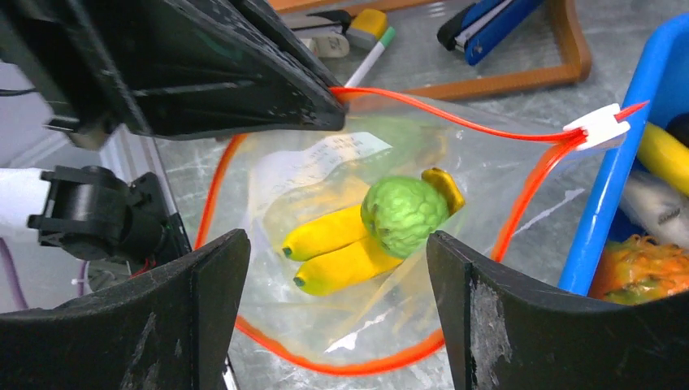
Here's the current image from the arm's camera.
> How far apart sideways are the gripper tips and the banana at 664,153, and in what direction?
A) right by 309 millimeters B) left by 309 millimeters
A)
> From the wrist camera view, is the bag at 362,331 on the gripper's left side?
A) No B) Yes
A)
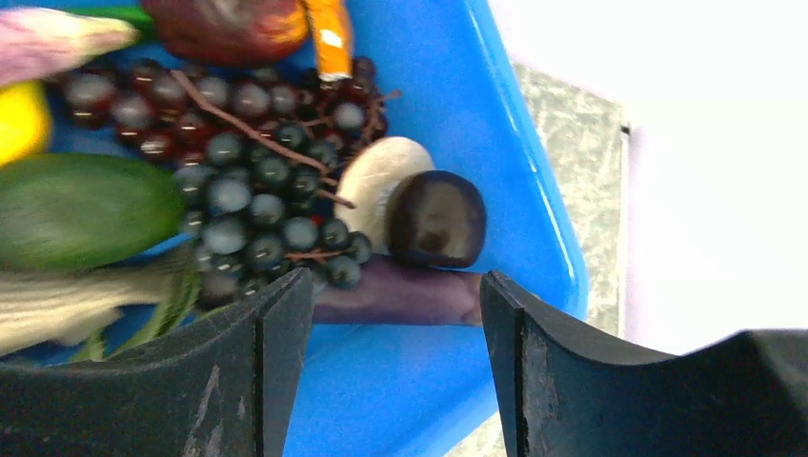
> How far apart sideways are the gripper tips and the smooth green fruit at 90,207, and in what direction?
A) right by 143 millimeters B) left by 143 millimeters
B)
